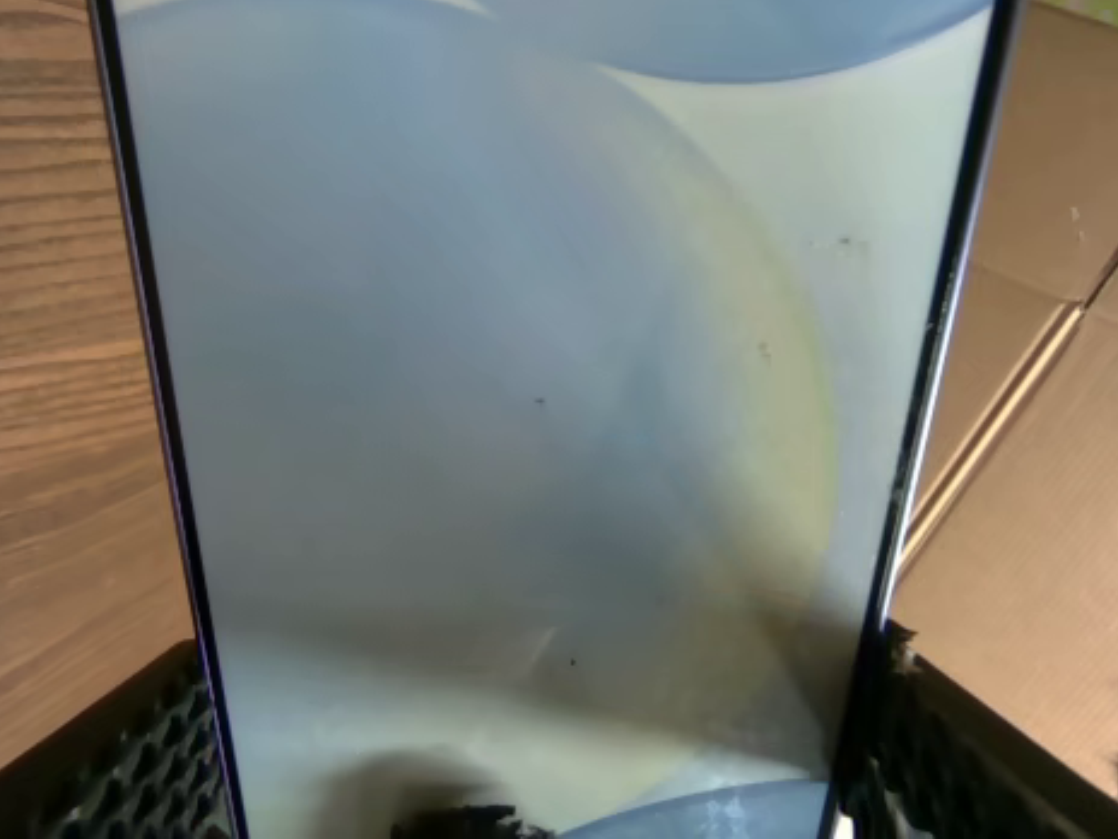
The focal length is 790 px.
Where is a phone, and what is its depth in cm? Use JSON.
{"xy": [552, 208], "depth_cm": 6.7}
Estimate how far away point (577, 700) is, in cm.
8.7
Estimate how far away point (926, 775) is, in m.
0.076
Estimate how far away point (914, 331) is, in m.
0.070
